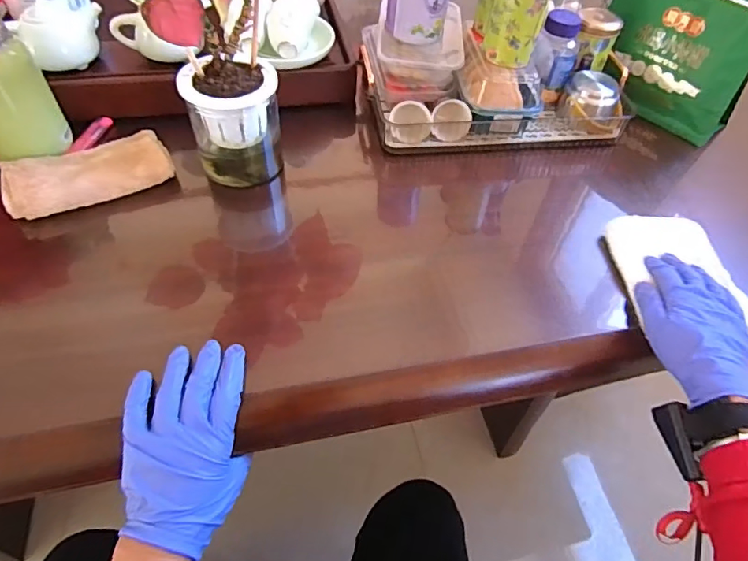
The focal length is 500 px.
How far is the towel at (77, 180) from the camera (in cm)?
58.8
